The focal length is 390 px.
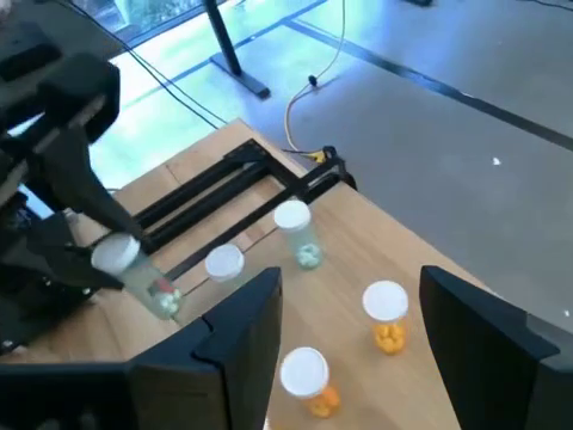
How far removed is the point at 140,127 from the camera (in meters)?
2.558

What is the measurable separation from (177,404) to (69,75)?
0.271 metres

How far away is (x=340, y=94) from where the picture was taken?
2.241 m

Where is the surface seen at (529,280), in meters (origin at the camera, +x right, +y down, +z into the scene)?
(0.833, 0.223, 1.248)

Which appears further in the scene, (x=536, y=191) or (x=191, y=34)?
(x=191, y=34)

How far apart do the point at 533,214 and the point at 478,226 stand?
0.213 meters

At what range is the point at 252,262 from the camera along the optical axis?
34.8cm

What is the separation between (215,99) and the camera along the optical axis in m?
2.553

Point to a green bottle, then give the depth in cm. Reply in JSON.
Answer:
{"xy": [140, 277], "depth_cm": 25.4}

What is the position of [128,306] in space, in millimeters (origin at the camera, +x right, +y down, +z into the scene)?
(-213, 124, 543)

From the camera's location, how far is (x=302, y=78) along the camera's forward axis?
8.096ft

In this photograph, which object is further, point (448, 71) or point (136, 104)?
point (136, 104)

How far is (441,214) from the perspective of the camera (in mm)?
1519

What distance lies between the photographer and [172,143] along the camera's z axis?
7.764 feet

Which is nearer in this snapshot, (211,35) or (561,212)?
(561,212)

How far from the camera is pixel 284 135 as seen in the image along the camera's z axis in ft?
7.000

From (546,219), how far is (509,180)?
0.756ft

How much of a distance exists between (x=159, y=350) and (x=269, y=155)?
58.9cm
